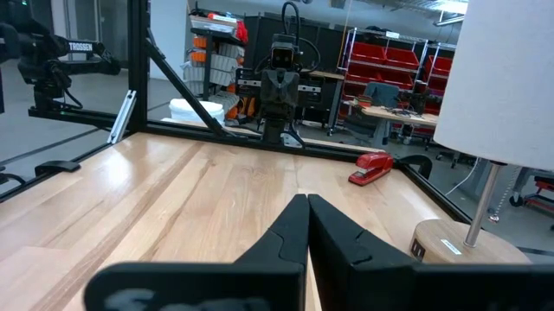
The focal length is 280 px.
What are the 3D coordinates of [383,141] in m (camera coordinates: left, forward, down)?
(-1.147, 3.068, -0.169)

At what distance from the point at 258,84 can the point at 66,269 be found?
0.43m

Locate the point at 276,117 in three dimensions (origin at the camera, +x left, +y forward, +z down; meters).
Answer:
(0.006, 0.738, -0.104)

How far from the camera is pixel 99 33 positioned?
14.856 feet

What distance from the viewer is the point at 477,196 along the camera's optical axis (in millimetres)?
2839

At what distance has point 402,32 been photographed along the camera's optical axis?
14.250 ft

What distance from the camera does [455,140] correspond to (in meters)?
0.33

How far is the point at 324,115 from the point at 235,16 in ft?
5.78

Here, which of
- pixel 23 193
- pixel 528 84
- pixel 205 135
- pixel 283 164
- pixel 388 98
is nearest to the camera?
pixel 528 84

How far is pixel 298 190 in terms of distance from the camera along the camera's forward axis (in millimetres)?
554

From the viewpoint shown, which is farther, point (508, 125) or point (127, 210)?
point (127, 210)

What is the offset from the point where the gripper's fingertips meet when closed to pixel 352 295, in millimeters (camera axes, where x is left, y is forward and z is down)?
(-5, -51, 10)

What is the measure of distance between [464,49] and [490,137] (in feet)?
0.35

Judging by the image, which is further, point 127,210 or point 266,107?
point 266,107

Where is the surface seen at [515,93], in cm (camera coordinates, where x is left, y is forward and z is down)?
(-23.4, 27.5, -6.2)

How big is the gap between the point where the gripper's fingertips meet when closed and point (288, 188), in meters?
0.45

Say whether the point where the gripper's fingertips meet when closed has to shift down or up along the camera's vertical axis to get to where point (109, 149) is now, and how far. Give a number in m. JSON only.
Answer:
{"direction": "up", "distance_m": 0.033}

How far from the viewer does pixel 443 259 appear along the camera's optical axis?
0.35 m

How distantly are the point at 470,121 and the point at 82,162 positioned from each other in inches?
24.36

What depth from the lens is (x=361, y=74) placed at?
12.415 ft

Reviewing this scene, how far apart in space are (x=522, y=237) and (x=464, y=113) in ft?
9.35

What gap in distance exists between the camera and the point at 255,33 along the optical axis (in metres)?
3.23

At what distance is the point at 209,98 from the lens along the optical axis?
2617mm

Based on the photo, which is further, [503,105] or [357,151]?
[357,151]

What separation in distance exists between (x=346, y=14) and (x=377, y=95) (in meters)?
1.89

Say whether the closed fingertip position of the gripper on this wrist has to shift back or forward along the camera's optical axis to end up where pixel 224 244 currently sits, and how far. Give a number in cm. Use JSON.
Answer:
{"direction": "forward", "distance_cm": 25.7}

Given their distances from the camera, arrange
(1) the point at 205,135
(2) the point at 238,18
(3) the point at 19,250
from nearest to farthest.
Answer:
1. (3) the point at 19,250
2. (1) the point at 205,135
3. (2) the point at 238,18
